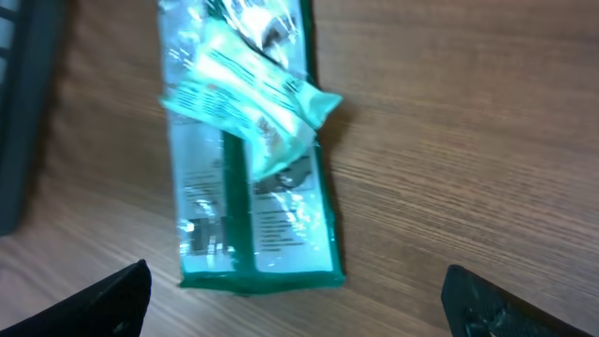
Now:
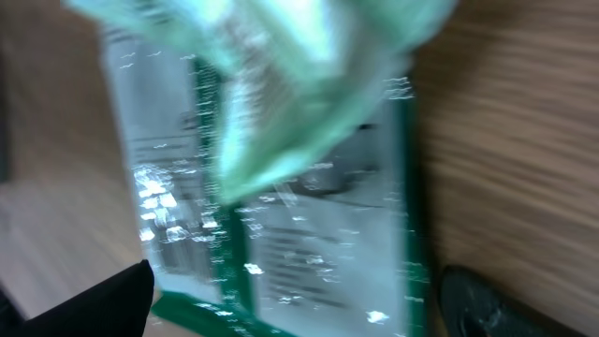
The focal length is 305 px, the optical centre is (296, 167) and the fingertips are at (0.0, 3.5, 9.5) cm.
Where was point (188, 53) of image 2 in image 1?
[223, 131]
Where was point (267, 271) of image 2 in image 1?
[260, 236]
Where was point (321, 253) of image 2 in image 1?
[288, 219]
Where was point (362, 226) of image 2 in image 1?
[307, 199]
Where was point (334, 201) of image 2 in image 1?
[294, 191]
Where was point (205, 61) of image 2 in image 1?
[231, 133]
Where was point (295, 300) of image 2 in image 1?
[275, 248]
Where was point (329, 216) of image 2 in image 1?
[292, 198]
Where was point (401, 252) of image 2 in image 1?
[324, 207]
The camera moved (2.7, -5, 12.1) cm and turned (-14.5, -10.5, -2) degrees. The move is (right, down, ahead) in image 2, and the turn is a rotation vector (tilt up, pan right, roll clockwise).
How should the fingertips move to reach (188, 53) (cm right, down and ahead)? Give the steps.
Same point in image 1: (223, 131)
Lens distortion: small
Without the rotation = (223, 131) rotated by (14.5, 10.5, 2) degrees = (280, 49)
Shift in x = 280 - 188 = 92 px
Pixels from centre = 280 - 296 = -16 px
Depth = (focal length · move right - pixels from centre · move ahead) / shift = (305 · 2.7 - (-16) · 12.1) / 92 = (823.5 - (-193.6)) / 92 = 1017.1 / 92 = 11.1 cm
Right of the camera = (x - centre x) · depth / focal length = (188 - 296) · 11.1 / 305 = -3.9 cm
Down from the camera = (y - centre y) · depth / focal length = (53 - 167) · 11.1 / 305 = -4.1 cm
Offset = (right, down, depth) - fingertips = (-3.9, -4.1, 11.1) - (0.0, 3.5, 9.5) = (-3.9, -7.6, 1.6) cm
Would the fingertips close on that exact spot? no
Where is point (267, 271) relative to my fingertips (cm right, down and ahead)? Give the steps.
Same point in image 1: (260, 236)
Lens distortion: small
Without the rotation = (260, 236) rotated by (14.5, 10.5, 2) degrees = (316, 157)
Shift in y = 157 - 271 = -114 px
Pixels from centre = 157 - 167 = -10 px
Depth = (focal length · move down - pixels from centre · move ahead) / shift = (305 · (-5) - (-10) · 12.1) / (-114) = (-1525 - (-121)) / (-114) = -1404 / (-114) = 12.3 cm
Right of the camera = (x - centre x) · depth / focal length = (267 - 296) · 12.3 / 305 = -1.2 cm
Down from the camera = (y - centre y) · depth / focal length = (271 - 167) · 12.3 / 305 = 4.2 cm
Offset = (right, down, depth) - fingertips = (-1.2, 4.2, 12.3) - (0.0, 3.5, 9.5) = (-1.2, 0.7, 2.8) cm
Would the fingertips close on that exact spot? no
